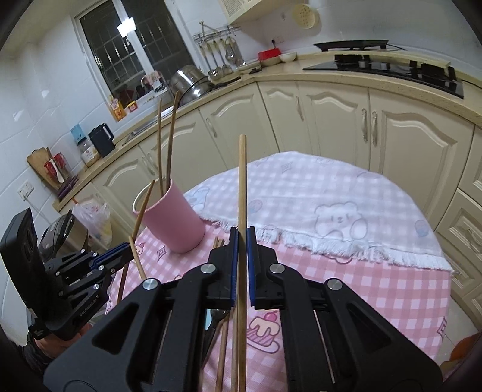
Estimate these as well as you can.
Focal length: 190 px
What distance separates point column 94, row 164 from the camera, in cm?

about 112.9 centimeters

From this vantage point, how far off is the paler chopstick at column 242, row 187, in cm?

about 14.0 centimeters

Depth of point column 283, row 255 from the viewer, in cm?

about 23.2 centimeters

